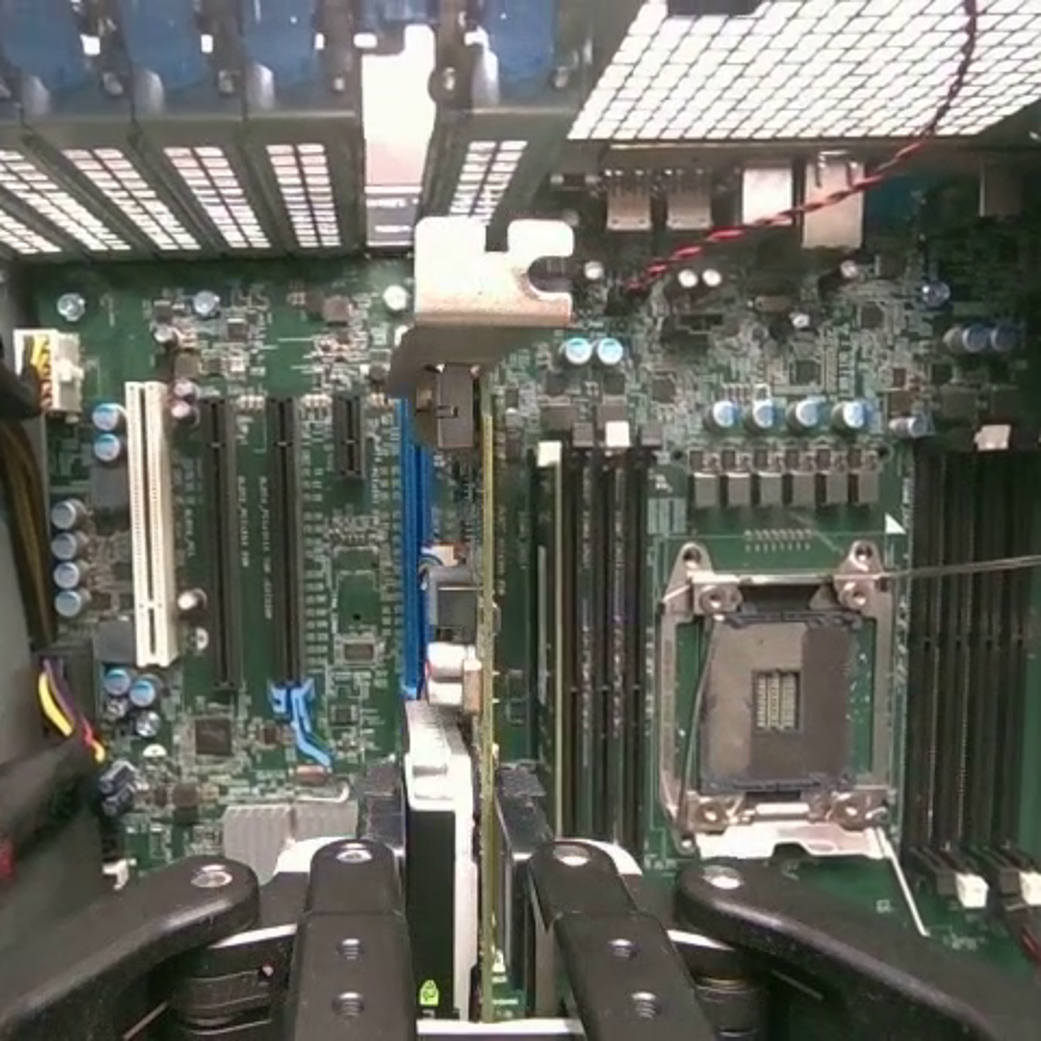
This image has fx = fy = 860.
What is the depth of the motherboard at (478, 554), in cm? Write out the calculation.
Real span ≈ 31.2 cm
Edge pixels: (55, 539), (1036, 574)
Span in the image = √((1036 - 55)² + (574 - 539)²) = 982 px
Distance from the camera = focal length · real span / span in the image = 860 · 31.2 / 982 = 27.3 cm
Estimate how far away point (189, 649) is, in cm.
27.1
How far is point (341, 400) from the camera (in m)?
0.257
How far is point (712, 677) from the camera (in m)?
0.274
